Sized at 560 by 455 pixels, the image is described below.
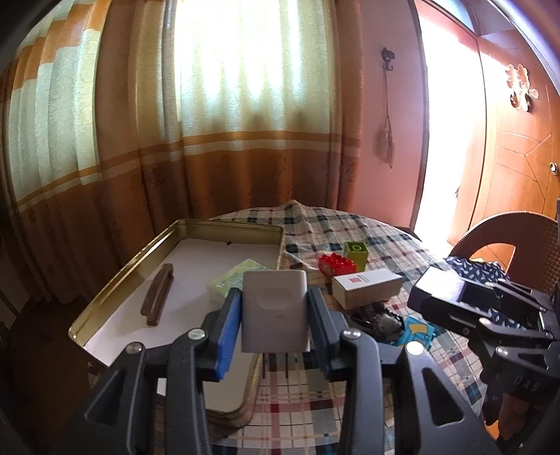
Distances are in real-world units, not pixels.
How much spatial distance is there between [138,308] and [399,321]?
0.299 m

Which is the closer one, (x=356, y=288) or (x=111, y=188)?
(x=356, y=288)

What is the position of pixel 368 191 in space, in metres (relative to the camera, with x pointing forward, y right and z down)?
(0.901, 0.437, -0.222)

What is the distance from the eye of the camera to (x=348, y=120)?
2.016ft

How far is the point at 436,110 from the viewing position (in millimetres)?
798

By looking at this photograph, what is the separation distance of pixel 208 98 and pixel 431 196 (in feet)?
4.312

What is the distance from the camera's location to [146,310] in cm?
20.1

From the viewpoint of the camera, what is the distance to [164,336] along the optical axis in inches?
7.81

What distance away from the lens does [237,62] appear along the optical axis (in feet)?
1.709

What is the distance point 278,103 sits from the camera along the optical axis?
59.3cm

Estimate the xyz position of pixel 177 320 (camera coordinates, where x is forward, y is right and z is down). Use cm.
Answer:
(22.2, -11.4, 9.5)

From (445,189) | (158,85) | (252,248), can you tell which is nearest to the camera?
(252,248)

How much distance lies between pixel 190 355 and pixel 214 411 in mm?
77

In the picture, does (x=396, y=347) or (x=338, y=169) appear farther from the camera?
(x=338, y=169)

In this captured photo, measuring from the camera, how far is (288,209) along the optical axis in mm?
505

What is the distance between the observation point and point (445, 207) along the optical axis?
117.3cm

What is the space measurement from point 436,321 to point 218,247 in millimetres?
329

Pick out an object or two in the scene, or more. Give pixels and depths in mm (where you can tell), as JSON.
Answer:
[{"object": "white box", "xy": [366, 287], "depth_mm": 211}, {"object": "green packet", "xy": [235, 278], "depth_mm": 255}, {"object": "brown chair", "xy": [508, 231]}, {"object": "gold tin", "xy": [123, 270], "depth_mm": 225}, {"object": "green block", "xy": [356, 256], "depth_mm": 292}, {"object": "red brick", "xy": [336, 266], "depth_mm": 273}]
